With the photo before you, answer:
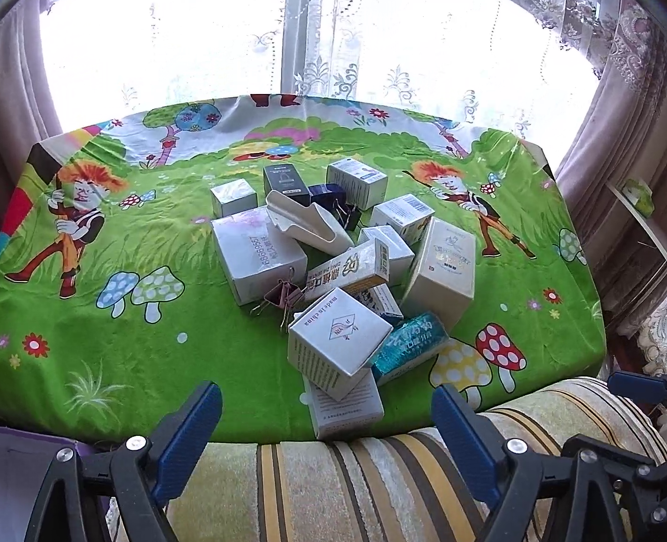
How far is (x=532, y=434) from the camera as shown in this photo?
13.5cm

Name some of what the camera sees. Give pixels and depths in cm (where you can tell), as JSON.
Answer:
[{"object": "striped cushion", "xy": [353, 504], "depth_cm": 10.4}, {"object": "white plastic scoop", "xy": [304, 223]}, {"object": "green cartoon cloth", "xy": [96, 354], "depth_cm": 18.1}, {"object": "tall white box", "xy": [442, 270], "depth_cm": 22.3}, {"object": "teal packet", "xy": [409, 345], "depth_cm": 19.9}, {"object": "pink binder clip", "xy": [279, 293], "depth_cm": 22.1}]

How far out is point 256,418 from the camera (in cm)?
17.5

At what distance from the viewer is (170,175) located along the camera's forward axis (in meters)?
0.395

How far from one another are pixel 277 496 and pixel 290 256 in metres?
0.180

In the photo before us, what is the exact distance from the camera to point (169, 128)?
47.5 cm

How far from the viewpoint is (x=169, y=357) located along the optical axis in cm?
19.4

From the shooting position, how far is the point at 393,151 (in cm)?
51.1

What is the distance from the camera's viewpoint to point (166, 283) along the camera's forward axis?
24.4 centimetres

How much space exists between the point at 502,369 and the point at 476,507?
5.98 inches

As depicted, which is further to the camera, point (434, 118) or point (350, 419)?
point (434, 118)

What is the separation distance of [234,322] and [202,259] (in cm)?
8.6

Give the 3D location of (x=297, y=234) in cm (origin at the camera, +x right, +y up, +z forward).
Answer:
(-3.0, 3.0, 23.8)

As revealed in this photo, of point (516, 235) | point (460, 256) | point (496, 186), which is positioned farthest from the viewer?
point (496, 186)

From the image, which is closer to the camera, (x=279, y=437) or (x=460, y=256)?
(x=279, y=437)

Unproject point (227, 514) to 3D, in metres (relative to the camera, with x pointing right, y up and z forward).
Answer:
(-0.050, -0.113, 0.093)

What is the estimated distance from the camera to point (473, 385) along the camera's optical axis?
0.209 m

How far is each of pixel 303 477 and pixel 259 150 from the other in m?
0.488
